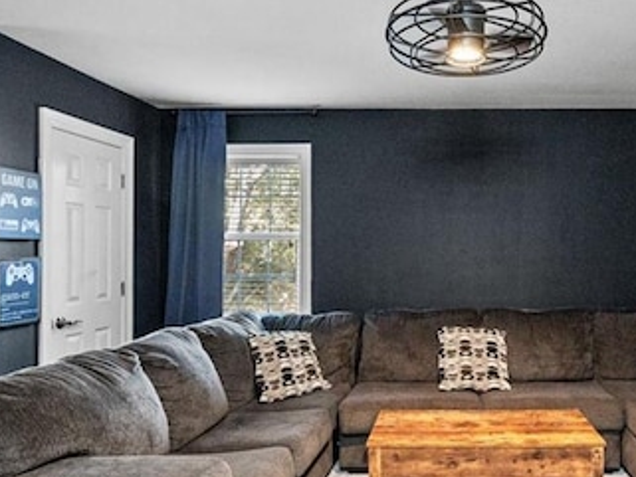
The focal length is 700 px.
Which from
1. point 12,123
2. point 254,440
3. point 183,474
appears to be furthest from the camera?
point 12,123

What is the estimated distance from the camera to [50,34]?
12.1 feet

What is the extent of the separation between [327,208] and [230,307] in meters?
1.05

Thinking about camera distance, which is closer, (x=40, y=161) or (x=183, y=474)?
(x=183, y=474)

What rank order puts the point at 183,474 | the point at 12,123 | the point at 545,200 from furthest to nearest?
the point at 545,200
the point at 12,123
the point at 183,474

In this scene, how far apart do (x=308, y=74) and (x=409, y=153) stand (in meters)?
1.22

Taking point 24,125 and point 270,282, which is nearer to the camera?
point 24,125

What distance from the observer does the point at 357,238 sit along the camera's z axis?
17.1 ft

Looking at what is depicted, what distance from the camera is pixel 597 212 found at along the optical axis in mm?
4868

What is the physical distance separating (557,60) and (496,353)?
1.83m

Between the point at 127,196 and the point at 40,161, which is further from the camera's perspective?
the point at 127,196

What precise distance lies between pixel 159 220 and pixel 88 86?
126cm

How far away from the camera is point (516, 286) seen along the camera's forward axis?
16.4ft

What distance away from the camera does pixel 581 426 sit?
308 centimetres

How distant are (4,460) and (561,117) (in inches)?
160

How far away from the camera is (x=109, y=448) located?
261cm

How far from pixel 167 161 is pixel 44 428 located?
3373 millimetres

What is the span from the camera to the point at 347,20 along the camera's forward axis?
3.17 meters

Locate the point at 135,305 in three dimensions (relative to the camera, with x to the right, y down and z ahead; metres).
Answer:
(-1.21, 0.46, 5.09)

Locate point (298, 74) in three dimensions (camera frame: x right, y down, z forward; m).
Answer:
(-0.10, -0.97, 4.21)

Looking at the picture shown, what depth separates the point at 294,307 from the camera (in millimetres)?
5362

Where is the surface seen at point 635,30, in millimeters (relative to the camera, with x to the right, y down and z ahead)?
(1488, -984, 3081)

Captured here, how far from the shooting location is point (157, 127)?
17.9 ft
